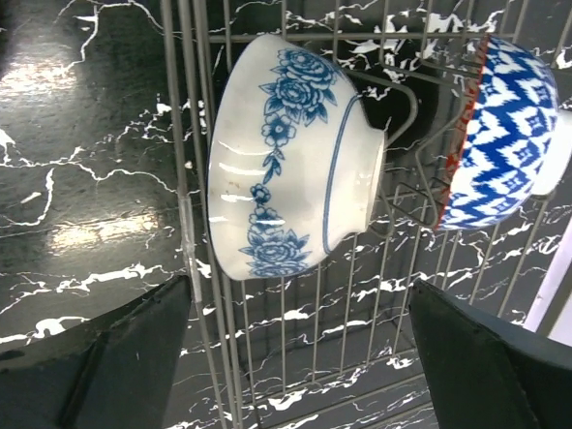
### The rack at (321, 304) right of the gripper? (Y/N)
Y

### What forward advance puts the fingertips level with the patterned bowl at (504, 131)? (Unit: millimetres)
72 millimetres

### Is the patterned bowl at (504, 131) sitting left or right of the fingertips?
right

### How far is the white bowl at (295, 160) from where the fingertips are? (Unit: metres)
0.048 metres

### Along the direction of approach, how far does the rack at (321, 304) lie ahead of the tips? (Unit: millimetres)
96 millimetres

